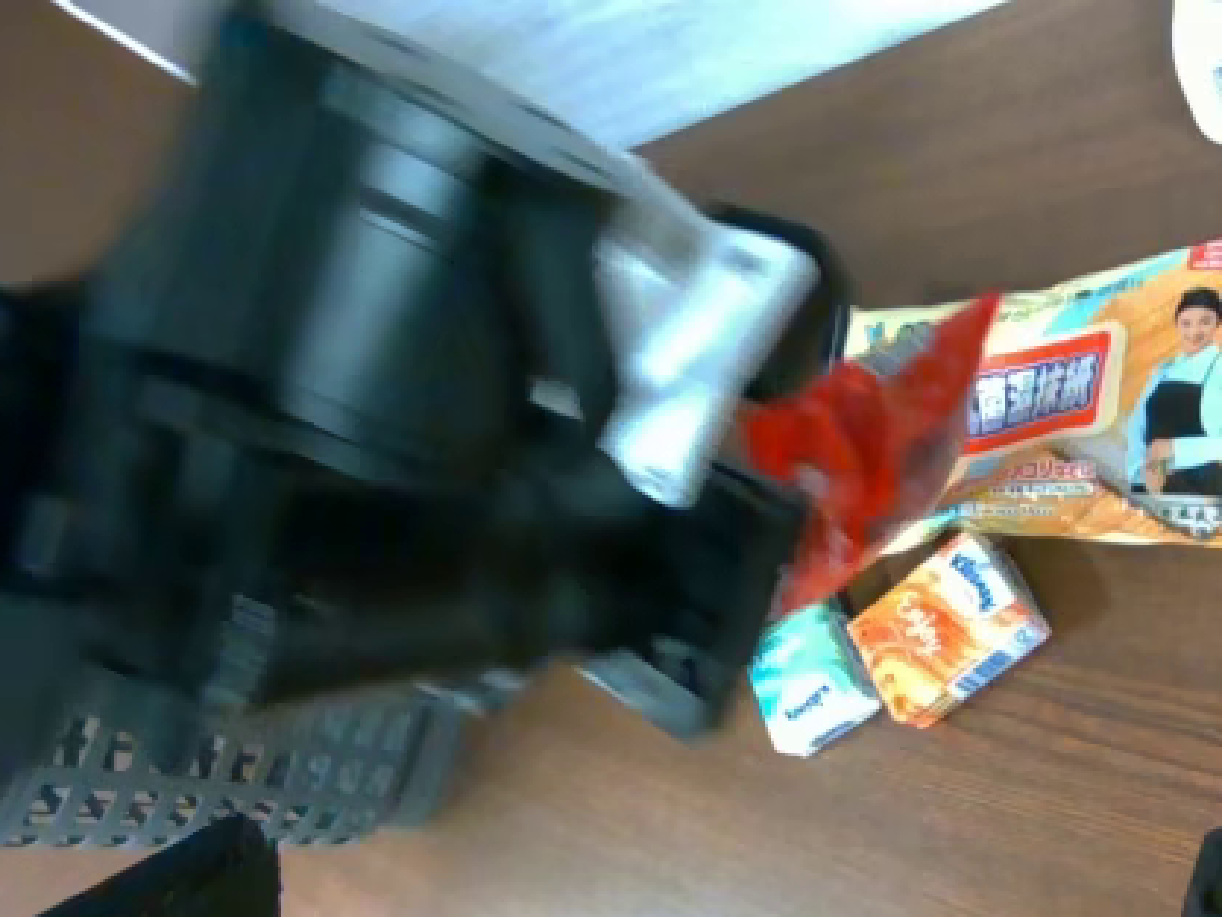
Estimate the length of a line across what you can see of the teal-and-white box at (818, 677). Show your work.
Physical span: about 5.7 cm
Edges: (756, 704), (862, 659)
Span in the image = sqrt((862 - 756)^2 + (704 - 659)^2) = 115 px
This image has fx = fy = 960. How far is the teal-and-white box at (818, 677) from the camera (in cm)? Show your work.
Depth = focal length * physical span / span in the image = 960 * 5.7 / 115 = 47.6 cm
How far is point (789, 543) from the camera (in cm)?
22.6
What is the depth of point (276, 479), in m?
0.149
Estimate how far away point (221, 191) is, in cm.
12.7
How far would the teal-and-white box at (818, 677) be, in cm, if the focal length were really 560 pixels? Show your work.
Depth = focal length * physical span / span in the image = 560 * 5.7 / 115 = 27.8 cm
